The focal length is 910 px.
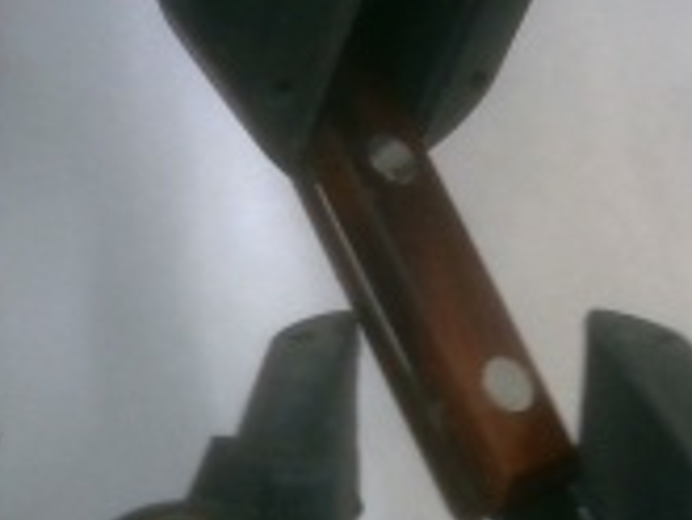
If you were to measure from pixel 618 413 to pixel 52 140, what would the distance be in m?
0.11

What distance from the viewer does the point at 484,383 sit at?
8.5 cm

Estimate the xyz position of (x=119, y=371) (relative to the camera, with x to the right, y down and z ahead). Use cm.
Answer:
(-3.5, 1.7, 14.3)

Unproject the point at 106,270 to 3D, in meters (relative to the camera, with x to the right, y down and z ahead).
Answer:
(-0.038, 0.002, 0.150)

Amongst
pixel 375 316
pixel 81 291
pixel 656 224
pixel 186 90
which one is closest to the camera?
pixel 375 316

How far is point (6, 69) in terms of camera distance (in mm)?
160

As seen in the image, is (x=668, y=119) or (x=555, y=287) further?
(x=668, y=119)

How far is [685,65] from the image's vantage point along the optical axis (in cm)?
21.4

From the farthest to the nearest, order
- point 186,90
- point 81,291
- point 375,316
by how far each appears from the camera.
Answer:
point 186,90, point 81,291, point 375,316

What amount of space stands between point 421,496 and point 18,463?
6.3cm

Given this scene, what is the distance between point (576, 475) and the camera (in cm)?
7.7

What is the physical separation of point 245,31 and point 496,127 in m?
0.11

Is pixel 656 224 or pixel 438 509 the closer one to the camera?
pixel 438 509

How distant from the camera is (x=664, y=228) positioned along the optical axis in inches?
7.47

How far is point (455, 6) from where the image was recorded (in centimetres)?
9.5

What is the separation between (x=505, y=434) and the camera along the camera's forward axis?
8.3 cm

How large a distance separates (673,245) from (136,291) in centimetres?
11.0

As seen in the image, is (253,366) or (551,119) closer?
(253,366)

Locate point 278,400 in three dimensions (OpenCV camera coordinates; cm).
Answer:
(-0.6, 1.2, 8.0)

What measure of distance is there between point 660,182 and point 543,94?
32 millimetres

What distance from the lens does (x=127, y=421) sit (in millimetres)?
140

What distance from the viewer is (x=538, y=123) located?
7.54 inches

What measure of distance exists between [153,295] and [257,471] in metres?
0.08
